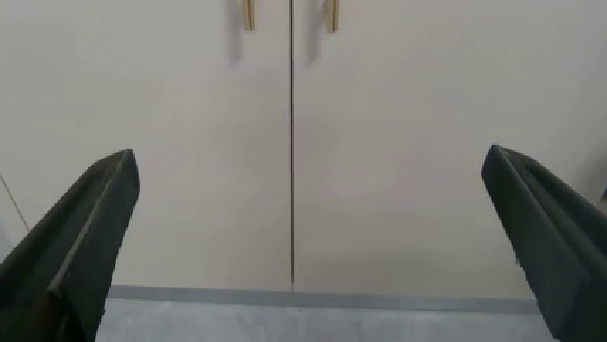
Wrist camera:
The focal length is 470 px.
Pixel (604, 77) has a depth from the camera of 20 inches.
The straight-line distance between pixel (101, 77) and pixel (27, 24) is 3 inches.
Relative to the camera, pixel (148, 244) sits at a depth of 26 inches.
Of pixel (101, 77) and pixel (207, 335), the one farther from the camera is pixel (207, 335).
Of the two, pixel (454, 234) and pixel (27, 24), the one nearest the camera is pixel (27, 24).
The range from the camera to pixel (77, 26) is 18 inches.
Taking depth into account, pixel (77, 26) and pixel (148, 244) are 13 inches apart.
